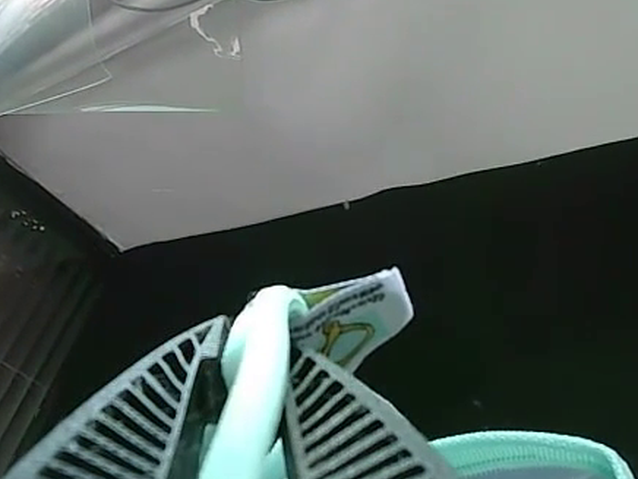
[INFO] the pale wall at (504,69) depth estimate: 46.8 cm.
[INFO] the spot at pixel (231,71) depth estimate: 51.5 cm.
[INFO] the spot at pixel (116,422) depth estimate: 10.5 cm.
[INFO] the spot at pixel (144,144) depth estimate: 62.6 cm.
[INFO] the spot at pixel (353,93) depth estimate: 51.3 cm.
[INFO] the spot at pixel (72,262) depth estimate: 78.7 cm.
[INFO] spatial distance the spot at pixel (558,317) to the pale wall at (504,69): 17.3 cm.
